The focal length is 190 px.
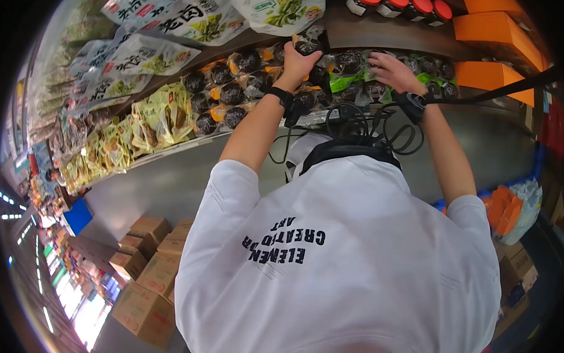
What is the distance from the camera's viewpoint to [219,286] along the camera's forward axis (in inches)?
6.06

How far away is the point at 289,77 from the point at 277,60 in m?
0.21

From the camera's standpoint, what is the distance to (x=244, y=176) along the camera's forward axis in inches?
11.24

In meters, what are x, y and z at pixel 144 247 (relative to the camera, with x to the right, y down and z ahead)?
(-1.490, 0.748, 1.529)

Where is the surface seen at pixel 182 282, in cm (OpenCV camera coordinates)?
(-11.0, 11.5, 16.3)

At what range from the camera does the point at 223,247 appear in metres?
0.19

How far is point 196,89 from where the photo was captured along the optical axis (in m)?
0.57

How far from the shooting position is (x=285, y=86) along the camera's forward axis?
37.0cm

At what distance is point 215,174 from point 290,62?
313 mm

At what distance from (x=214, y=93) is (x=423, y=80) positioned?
735 millimetres

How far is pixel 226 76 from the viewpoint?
538 millimetres

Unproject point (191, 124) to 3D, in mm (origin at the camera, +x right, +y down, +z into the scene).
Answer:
(-359, -205, 667)

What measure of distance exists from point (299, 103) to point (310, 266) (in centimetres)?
36.4

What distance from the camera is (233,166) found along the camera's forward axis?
0.954ft

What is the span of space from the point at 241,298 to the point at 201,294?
0.04 metres

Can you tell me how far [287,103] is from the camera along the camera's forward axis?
0.39 meters

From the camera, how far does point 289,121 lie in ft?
1.36
